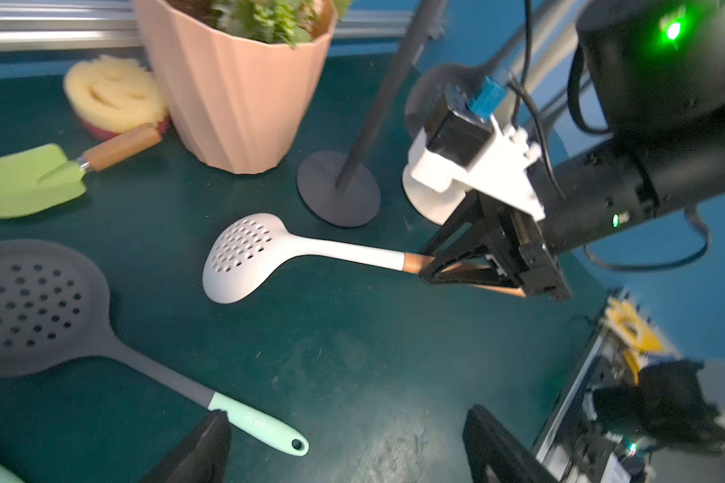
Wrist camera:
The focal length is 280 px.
(1) Lateral offset direction of the green indicator light @ (x=672, y=29) relative to the TCP: left or right?
Solution: Right
(2) Which way, up or down in the wrist camera picture, should the jaws move so they point straight at the green indicator light @ (x=672, y=29)?
Solution: Up
(3) how far ahead of the gripper tips is the green indicator light @ (x=672, y=29) along its axis
[inches] No need to be exact.
Solution: 4 inches
